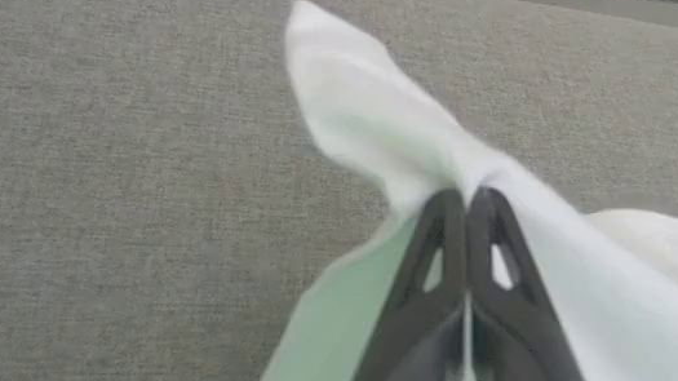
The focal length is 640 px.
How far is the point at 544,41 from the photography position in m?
0.257

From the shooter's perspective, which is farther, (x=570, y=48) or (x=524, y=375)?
(x=570, y=48)

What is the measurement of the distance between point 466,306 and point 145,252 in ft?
0.392

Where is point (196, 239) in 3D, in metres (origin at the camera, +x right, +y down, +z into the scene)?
(-0.039, 0.013, 0.184)

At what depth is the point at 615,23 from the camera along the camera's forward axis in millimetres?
275

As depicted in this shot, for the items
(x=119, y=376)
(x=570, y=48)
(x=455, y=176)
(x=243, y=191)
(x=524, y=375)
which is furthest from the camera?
(x=570, y=48)

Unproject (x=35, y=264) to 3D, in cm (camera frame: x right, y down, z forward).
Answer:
(-7.7, 1.8, 17.5)

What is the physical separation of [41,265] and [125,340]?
0.030 metres

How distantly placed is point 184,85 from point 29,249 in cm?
6.6

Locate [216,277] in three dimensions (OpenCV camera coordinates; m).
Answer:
(-0.033, 0.023, 0.180)

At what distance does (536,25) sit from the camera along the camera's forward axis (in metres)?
0.264

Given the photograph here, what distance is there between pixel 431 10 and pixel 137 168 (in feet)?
0.433

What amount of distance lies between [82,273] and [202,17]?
99mm

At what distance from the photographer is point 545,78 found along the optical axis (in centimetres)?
24.4

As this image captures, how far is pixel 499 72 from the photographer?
240 millimetres

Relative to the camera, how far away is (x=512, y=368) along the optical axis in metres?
0.071

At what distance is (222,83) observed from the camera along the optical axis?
0.213 meters

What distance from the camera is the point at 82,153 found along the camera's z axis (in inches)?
7.58

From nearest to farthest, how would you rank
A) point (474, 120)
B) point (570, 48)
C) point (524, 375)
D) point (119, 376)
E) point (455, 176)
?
point (524, 375) → point (455, 176) → point (119, 376) → point (474, 120) → point (570, 48)

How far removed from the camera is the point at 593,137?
0.230m

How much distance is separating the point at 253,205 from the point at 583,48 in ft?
0.528

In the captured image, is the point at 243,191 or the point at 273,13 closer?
the point at 243,191

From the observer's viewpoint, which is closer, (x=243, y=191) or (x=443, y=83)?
(x=243, y=191)
